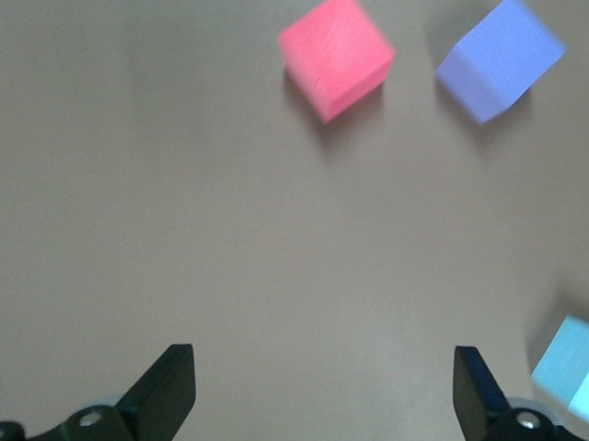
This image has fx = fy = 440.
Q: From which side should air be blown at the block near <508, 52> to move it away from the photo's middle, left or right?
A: left
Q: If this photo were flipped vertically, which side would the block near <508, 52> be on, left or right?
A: right
